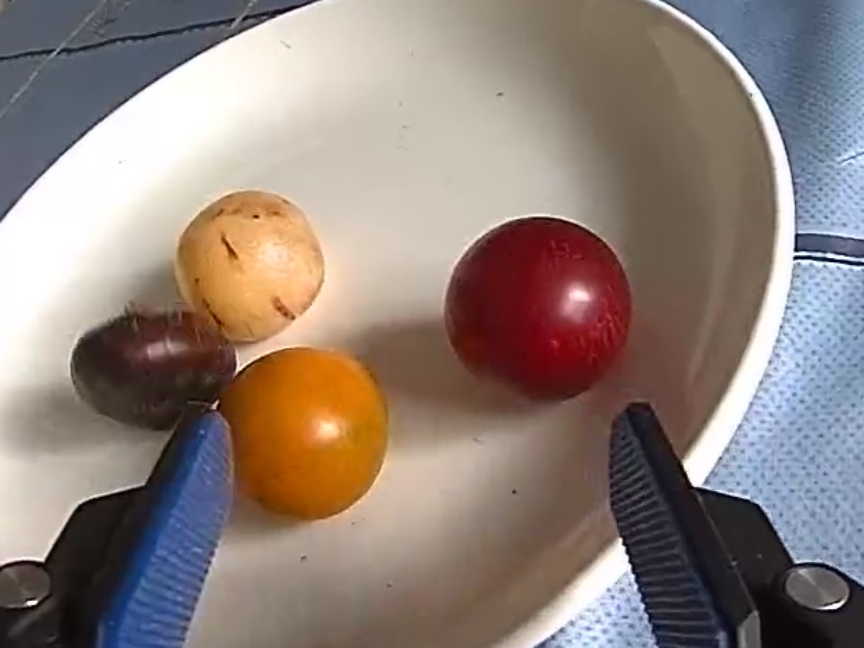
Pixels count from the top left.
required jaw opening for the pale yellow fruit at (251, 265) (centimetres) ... 3.9
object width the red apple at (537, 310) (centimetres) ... 3.9
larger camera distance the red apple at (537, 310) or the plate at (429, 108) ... plate
